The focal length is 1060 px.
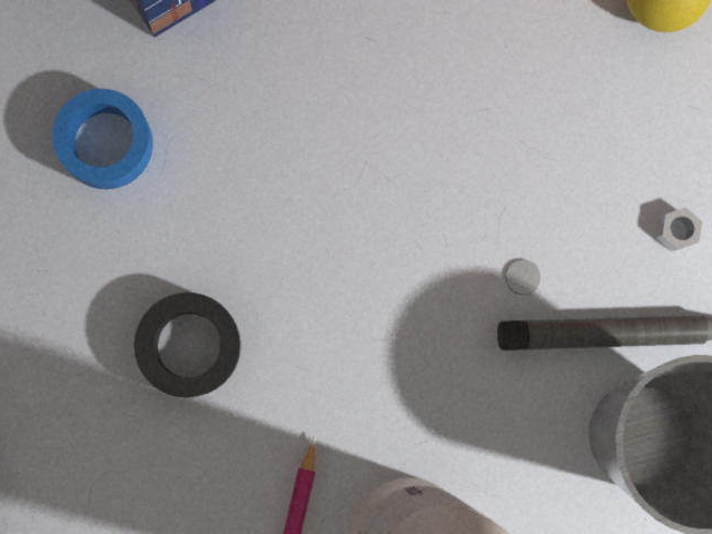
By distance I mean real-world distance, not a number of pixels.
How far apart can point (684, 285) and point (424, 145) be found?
0.153 meters

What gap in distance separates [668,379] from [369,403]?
0.146m

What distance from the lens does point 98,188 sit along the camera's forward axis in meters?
0.532

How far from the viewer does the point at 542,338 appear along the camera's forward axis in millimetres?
528

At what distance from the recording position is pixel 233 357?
1.675 ft

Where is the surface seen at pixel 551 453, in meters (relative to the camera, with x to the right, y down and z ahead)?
(0.099, 0.094, 0.537)

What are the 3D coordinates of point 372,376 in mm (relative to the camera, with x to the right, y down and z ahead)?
(8, 55, 534)

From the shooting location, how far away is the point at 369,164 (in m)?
0.545

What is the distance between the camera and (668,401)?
0.541 meters

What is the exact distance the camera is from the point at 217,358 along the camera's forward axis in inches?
20.08

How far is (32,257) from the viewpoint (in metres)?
0.527

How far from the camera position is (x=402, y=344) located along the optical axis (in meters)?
0.537

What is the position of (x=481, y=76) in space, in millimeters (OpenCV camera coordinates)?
(65, -100, 555)

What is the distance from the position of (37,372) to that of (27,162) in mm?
106

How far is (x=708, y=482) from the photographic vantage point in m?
0.509
